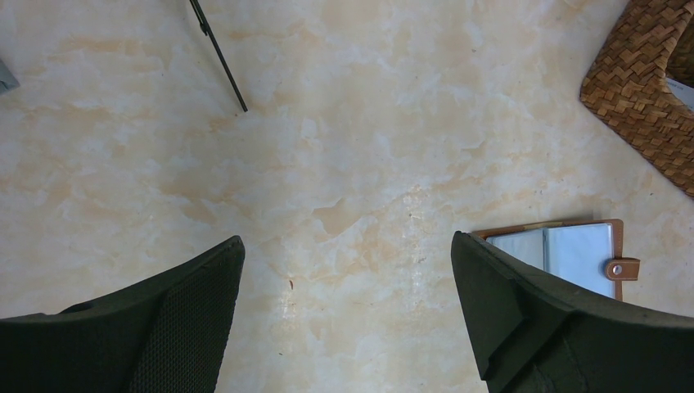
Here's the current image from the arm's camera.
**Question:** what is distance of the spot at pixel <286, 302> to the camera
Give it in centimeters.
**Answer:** 30.6 cm.

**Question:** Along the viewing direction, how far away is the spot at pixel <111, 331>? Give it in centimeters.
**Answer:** 6.4 cm.

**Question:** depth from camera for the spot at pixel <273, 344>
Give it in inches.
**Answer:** 12.1 in.

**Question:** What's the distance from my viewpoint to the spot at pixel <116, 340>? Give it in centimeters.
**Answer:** 6.5 cm.

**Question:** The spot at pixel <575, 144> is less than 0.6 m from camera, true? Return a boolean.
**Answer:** True

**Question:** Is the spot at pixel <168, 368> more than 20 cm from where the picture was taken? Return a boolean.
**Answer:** False

